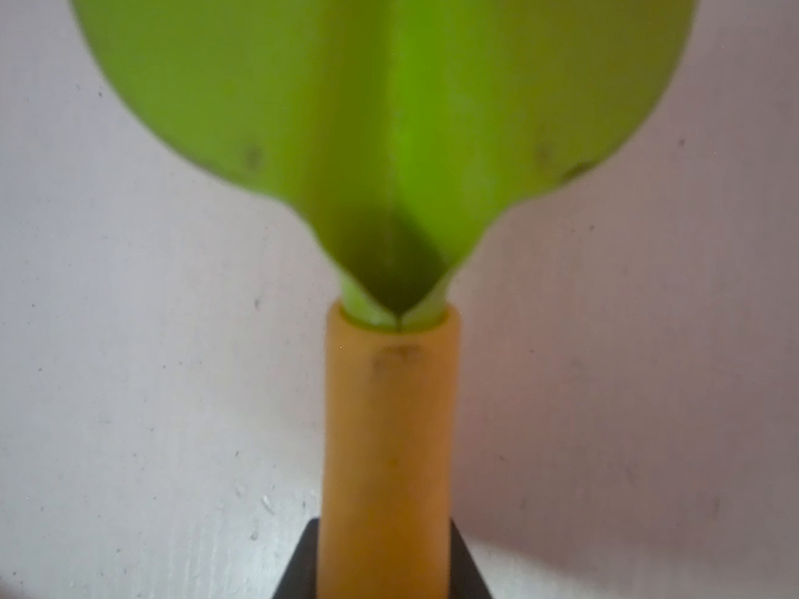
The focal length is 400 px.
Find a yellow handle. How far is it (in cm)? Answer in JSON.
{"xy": [371, 553], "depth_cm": 6.7}
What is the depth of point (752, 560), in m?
0.087
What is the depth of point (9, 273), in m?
0.138
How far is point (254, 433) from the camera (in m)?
0.116
